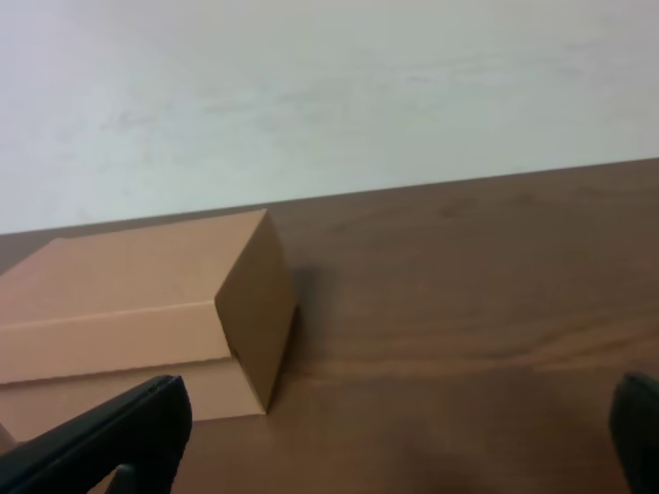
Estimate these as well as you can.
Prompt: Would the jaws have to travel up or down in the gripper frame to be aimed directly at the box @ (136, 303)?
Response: For pointing at the box @ (136, 303), the required vertical shift in the end effector's frame is down.

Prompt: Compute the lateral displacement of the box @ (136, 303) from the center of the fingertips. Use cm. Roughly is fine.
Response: The sideways correction needed to align the end effector with the box @ (136, 303) is 16 cm to the left.

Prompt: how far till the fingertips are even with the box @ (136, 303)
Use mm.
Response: For the fingertips to be even with the box @ (136, 303), the arm must advance 154 mm.

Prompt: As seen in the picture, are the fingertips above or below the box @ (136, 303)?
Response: In the picture, the fingertips are below the box @ (136, 303).

